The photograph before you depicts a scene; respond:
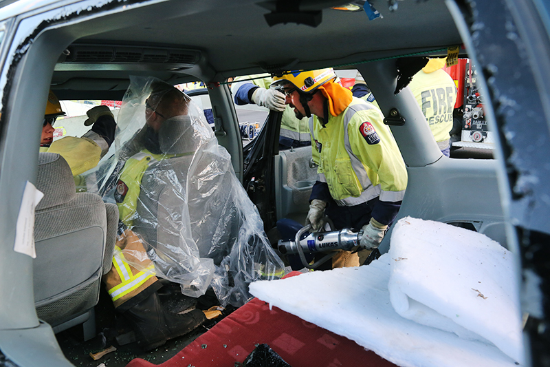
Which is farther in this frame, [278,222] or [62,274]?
[278,222]

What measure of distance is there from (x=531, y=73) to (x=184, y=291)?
2.18 meters

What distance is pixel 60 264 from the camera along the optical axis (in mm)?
1428

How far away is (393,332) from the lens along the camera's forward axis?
2.85 ft

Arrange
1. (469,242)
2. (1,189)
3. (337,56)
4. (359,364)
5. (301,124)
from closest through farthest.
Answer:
(1,189), (359,364), (469,242), (337,56), (301,124)

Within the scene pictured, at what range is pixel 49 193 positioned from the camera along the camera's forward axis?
1280mm

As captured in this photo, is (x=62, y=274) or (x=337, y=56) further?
(x=337, y=56)

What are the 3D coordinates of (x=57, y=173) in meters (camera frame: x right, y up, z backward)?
(-0.76, 0.03, -1.29)

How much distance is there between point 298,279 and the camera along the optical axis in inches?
46.3

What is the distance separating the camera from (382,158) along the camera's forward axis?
237cm

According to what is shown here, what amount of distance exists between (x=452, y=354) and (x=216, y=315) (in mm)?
1899

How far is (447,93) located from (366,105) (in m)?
1.18

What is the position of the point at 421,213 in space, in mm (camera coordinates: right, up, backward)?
(747, -151, -1894)

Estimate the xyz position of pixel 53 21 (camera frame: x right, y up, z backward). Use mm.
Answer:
(-476, 348, -797)

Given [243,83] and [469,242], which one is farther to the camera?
[243,83]

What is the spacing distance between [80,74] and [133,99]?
687mm

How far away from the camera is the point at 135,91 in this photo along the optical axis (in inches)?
96.0

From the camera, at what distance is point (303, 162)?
3.73 meters

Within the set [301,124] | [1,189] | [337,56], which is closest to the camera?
[1,189]

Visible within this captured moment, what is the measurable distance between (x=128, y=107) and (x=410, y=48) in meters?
1.72

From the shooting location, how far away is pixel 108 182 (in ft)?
7.59

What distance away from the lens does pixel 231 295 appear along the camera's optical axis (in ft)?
8.50

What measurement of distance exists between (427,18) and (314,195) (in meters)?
1.87
